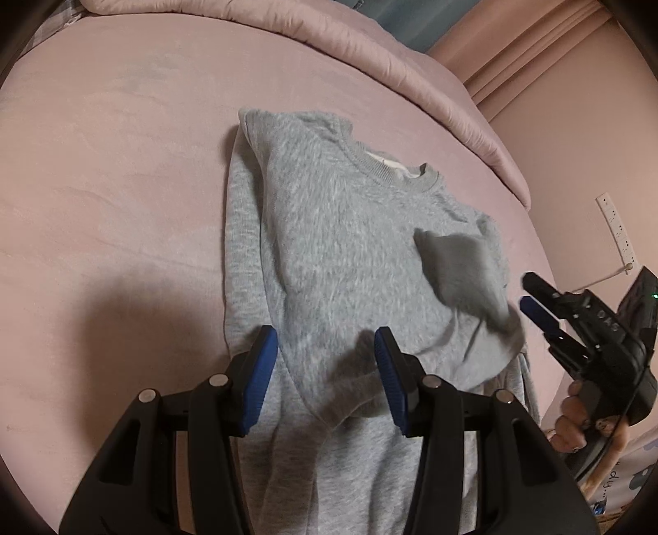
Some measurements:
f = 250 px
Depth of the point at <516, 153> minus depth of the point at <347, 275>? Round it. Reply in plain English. The depth offset of the point at <516, 153> relative to the point at <347, 275> is 0.98 m.
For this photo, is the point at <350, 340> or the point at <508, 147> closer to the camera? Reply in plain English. Between the point at <350, 340> and the point at <508, 147>, the one closer to the camera is the point at <350, 340>.
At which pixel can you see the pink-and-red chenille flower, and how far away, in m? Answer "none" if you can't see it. none
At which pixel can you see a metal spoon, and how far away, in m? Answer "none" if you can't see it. none
